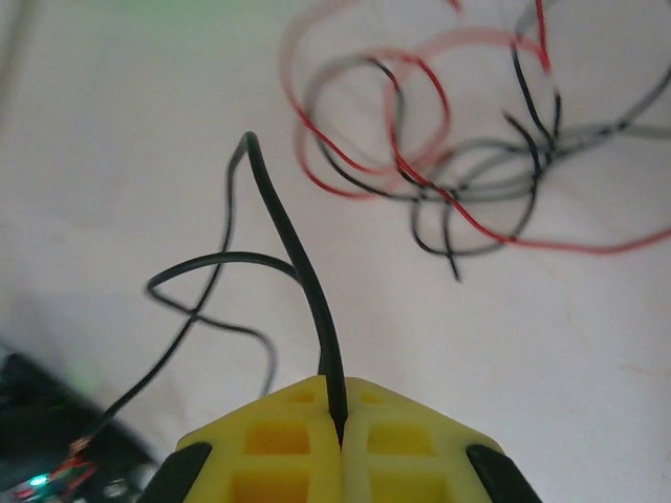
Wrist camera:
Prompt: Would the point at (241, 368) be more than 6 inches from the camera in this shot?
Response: Yes

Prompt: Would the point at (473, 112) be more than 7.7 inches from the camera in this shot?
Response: Yes

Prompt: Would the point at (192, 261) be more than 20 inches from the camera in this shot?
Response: No

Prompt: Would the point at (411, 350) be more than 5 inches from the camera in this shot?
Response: Yes

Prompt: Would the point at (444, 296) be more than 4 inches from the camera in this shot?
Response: Yes

